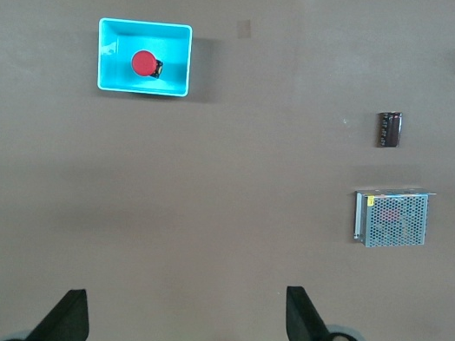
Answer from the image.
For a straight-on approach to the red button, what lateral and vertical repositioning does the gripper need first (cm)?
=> left: 9.2 centimetres, up: 19.4 centimetres
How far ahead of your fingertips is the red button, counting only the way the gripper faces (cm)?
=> 37.5 centimetres
